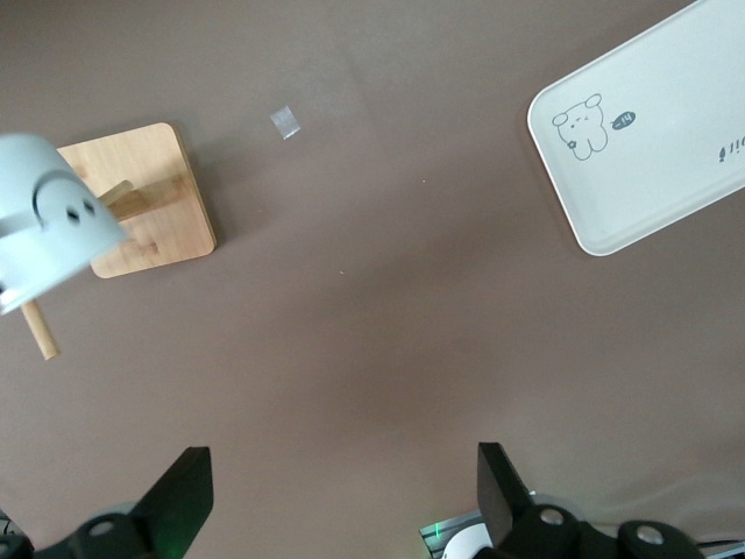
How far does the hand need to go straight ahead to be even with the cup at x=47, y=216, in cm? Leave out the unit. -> 12.3
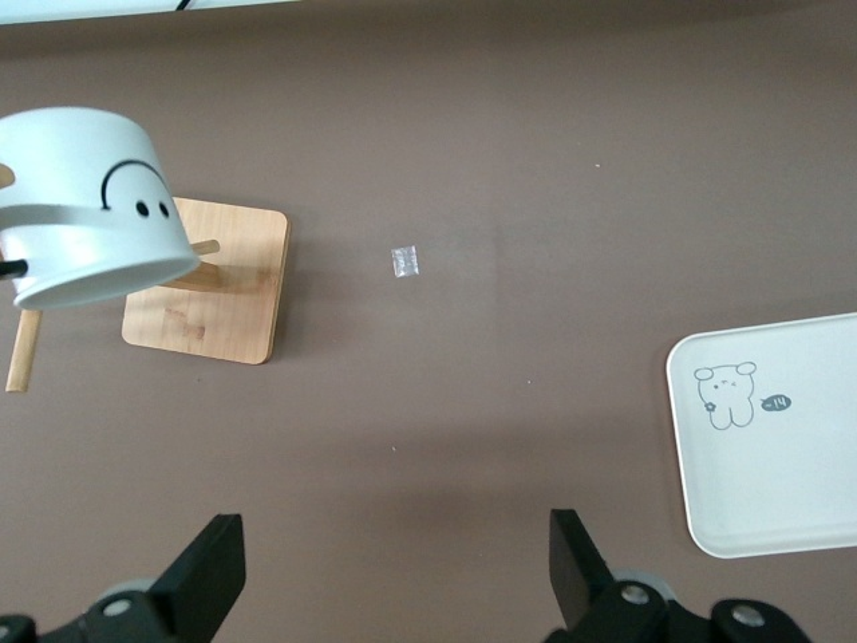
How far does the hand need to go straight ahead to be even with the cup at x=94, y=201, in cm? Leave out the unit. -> 10.7
